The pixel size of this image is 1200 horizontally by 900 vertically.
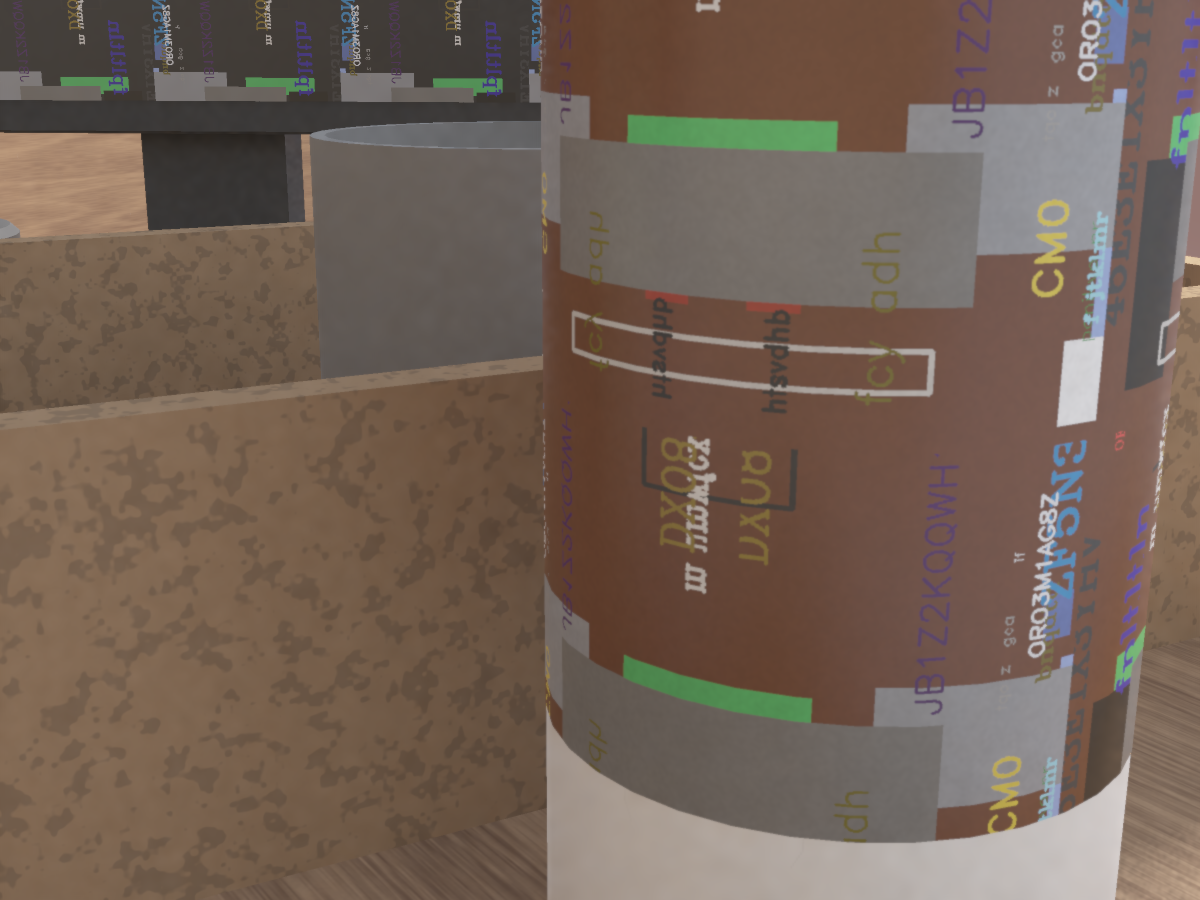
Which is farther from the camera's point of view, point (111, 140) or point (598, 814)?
point (111, 140)

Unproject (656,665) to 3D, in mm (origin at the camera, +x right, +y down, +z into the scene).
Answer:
(6, 24, 166)

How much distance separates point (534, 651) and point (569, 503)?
72 millimetres

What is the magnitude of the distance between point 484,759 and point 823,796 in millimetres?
91

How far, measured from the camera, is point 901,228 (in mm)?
144

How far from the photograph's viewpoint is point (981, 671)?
15.7 cm

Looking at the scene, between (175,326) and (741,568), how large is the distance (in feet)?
0.884

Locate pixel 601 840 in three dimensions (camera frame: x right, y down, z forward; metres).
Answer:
(0.000, 0.047, 0.179)

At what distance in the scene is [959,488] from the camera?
151 millimetres

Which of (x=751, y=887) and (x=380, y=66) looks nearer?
(x=751, y=887)

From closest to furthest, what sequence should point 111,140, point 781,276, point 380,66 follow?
point 781,276 → point 380,66 → point 111,140

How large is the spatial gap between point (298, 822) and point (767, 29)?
143mm

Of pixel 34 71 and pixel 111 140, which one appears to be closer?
pixel 34 71

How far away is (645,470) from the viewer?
0.161 metres

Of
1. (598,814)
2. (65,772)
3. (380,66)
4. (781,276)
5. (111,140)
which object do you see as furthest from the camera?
(111,140)

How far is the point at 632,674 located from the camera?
16.8 centimetres

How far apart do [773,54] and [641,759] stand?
0.260 feet

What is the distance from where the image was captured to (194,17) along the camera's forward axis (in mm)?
539

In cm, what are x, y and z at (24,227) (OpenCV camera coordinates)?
(-123.6, -47.8, 319.2)

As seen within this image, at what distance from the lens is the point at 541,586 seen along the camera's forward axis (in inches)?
9.36

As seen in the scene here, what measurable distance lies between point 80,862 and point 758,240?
0.136 m

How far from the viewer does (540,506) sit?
234mm

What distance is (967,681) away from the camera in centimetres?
15.7
